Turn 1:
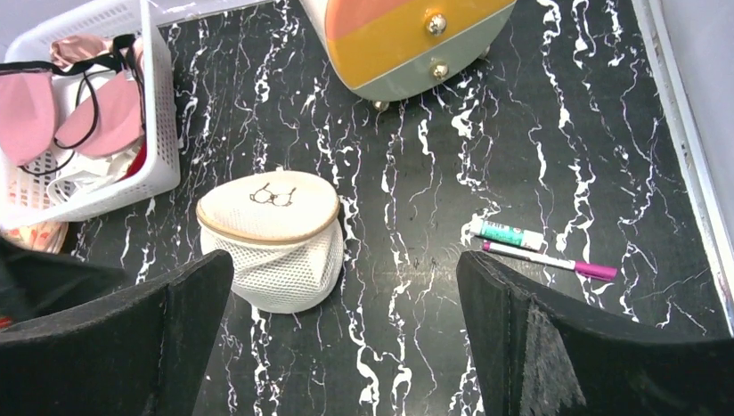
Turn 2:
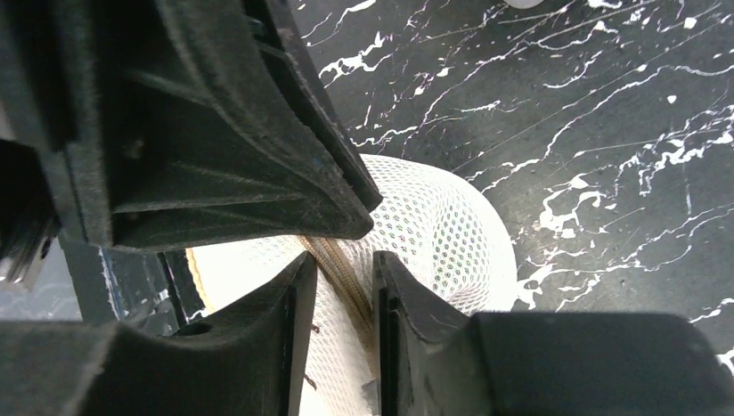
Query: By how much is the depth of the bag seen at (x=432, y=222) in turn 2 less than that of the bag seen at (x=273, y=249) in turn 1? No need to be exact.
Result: 22 cm.
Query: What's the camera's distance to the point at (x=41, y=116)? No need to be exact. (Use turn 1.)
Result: 54 cm.
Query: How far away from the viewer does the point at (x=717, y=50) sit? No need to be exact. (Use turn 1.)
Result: 43 cm.
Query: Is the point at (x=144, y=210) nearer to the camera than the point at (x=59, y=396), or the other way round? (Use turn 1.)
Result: The point at (x=59, y=396).
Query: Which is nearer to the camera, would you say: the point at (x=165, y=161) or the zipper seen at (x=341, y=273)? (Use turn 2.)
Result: The point at (x=165, y=161).
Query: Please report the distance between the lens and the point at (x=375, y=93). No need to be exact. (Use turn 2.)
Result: 31 cm.
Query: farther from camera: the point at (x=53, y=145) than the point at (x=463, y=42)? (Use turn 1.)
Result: Yes.
